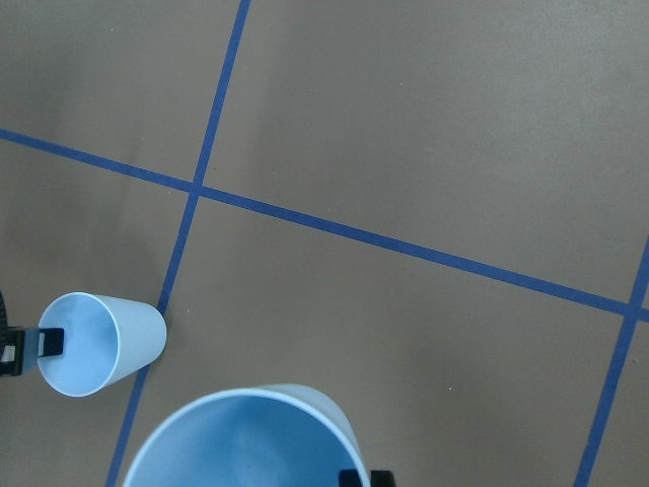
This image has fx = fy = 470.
> How far away from the viewer does pixel column 135, row 33 sit?
roughly 46.3 cm
> How far away from the viewer does pixel column 73, row 392 sit?
roughly 36.6 cm
> How far away from the viewer does pixel column 206, row 116 sit?
roughly 44.7 cm
> How far away from the viewer does pixel column 387, row 272 sit?
roughly 41.2 cm
> How far away from the viewer does pixel column 18, row 57 sit?
roughly 48.5 cm
